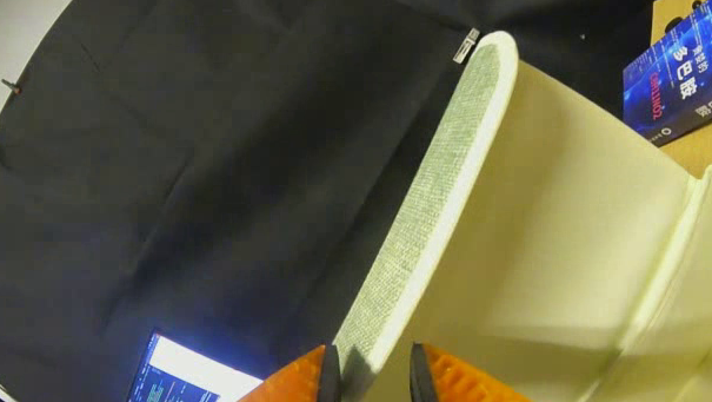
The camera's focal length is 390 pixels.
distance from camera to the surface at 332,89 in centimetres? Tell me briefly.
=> The distance between the lens and the surface at 332,89 is 88.6 centimeters.
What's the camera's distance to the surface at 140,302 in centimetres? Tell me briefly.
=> The z-distance from the camera to the surface at 140,302 is 84.8 centimeters.
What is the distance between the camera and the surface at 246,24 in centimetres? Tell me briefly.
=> From where the picture was taken, the surface at 246,24 is about 89.6 centimeters away.
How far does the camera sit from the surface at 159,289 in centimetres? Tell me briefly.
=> From the viewpoint of this photo, the surface at 159,289 is 85.1 centimeters away.
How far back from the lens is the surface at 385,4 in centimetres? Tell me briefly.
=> The camera sees the surface at 385,4 at a depth of 89.9 centimeters.
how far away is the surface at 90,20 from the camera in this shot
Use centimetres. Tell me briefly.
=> The distance from the camera to the surface at 90,20 is 88.1 centimeters.
